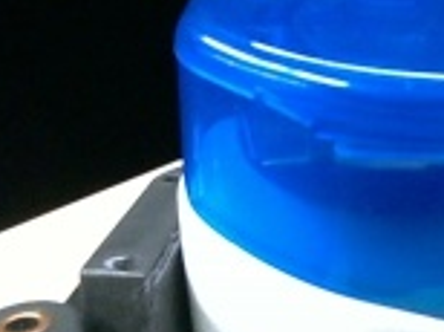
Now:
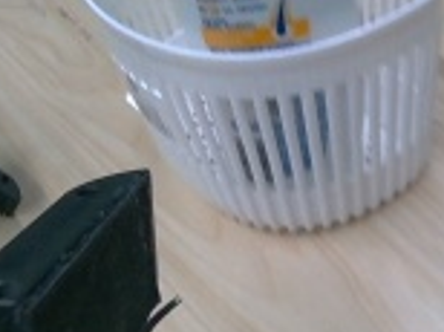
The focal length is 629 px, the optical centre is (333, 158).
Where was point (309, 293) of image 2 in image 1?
out of view
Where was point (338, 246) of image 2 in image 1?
out of view
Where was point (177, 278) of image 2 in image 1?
out of view
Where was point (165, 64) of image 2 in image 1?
out of view
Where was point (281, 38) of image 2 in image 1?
out of view
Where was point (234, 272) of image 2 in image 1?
out of view
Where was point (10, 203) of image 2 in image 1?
out of view
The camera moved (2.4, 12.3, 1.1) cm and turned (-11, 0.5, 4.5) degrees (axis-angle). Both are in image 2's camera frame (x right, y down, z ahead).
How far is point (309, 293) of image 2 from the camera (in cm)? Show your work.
In image 1: out of view, so can't triangulate
Depth ≈ 25.4 cm
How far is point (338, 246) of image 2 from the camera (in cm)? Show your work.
In image 1: out of view, so can't triangulate
Depth ≈ 26.8 cm
